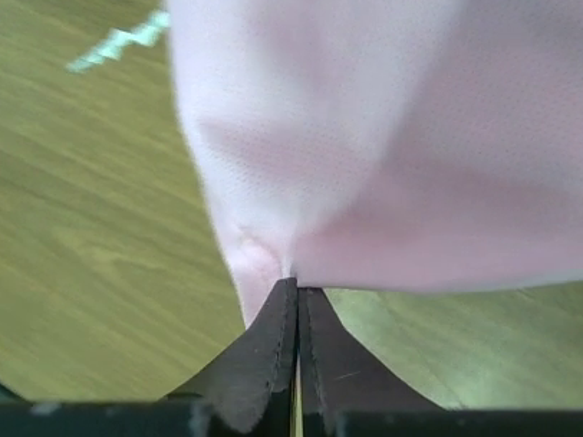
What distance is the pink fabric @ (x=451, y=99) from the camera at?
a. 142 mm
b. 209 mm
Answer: a
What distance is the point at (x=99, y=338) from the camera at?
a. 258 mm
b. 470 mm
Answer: a
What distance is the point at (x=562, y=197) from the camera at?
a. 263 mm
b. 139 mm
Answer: b
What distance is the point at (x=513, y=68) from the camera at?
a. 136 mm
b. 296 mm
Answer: a
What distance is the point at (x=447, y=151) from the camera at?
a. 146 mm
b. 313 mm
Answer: a
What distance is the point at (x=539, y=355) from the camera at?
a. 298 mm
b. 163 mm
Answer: b
